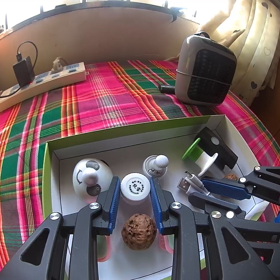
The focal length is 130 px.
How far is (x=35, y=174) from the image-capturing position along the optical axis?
11.6 centimetres

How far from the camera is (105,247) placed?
8.4 centimetres

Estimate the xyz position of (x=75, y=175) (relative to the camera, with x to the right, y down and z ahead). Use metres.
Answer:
(-0.057, 0.031, 0.105)

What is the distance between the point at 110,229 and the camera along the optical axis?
0.06 m

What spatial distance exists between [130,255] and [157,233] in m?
0.03

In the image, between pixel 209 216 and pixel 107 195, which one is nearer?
pixel 209 216

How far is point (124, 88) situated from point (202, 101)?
0.15 m

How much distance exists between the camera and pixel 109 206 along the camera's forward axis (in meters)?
0.07

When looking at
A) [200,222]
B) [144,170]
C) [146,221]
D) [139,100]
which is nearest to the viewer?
[200,222]

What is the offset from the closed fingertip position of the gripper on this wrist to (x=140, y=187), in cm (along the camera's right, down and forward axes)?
(0.6, -0.1, -2.1)

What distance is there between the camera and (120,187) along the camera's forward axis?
11.0 cm

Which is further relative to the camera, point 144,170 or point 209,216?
point 144,170

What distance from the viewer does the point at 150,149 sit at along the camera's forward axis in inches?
6.17

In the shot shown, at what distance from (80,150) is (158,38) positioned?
460 mm

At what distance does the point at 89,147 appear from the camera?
13.4 centimetres

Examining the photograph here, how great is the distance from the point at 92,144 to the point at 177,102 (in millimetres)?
173

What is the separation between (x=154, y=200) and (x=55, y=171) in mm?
100

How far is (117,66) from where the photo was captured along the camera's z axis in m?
0.32

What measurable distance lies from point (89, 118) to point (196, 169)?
15.9 centimetres

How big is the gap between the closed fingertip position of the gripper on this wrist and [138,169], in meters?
0.01

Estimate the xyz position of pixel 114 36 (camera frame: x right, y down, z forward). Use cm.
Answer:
(-7.8, -33.5, 32.3)

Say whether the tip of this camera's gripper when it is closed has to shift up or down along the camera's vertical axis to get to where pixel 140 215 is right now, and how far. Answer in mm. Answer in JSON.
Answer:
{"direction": "down", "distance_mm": 18}

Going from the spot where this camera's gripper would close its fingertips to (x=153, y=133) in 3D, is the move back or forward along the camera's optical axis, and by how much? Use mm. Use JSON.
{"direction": "forward", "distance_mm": 23}

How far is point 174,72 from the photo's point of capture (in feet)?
1.12

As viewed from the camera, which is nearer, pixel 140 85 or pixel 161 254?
pixel 161 254

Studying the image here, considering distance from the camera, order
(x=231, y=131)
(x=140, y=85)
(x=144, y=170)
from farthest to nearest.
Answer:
(x=140, y=85) > (x=231, y=131) > (x=144, y=170)

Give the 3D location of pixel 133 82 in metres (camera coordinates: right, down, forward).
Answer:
(-0.012, -0.125, 0.268)
